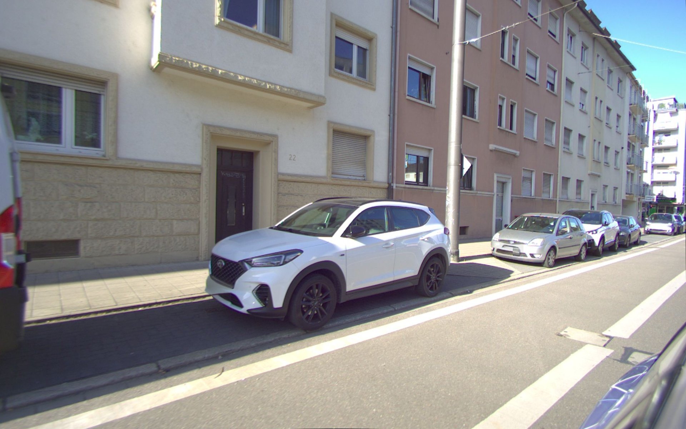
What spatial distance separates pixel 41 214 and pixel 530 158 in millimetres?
20602

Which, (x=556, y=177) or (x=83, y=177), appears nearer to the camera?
(x=83, y=177)

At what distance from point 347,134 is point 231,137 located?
389 centimetres

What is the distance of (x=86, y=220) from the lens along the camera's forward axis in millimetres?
6807

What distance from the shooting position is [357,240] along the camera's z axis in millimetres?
5008

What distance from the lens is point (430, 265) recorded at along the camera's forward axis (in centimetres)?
678

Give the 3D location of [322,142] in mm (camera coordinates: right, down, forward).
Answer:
(-463, -1916, 10373)

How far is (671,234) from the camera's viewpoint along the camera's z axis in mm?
24181

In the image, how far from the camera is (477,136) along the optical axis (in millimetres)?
15800

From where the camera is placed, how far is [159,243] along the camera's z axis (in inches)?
300

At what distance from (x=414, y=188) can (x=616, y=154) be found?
2713 cm

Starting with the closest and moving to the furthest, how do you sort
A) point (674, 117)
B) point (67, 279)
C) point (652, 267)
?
point (67, 279) → point (652, 267) → point (674, 117)

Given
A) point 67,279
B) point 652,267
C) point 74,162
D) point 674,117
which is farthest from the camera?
point 674,117

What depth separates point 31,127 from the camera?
6455 millimetres

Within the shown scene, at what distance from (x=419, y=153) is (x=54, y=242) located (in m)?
11.1

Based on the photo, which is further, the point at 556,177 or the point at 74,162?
the point at 556,177

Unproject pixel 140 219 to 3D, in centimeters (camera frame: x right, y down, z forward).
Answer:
(-413, 19, 740)

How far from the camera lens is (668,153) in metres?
58.6

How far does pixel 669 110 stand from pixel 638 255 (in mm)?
66057

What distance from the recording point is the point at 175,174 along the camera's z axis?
7792 millimetres

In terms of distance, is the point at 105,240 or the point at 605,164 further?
the point at 605,164

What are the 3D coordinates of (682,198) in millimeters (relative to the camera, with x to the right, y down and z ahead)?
(56941, -1902, 58769)

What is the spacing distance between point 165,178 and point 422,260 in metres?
5.61
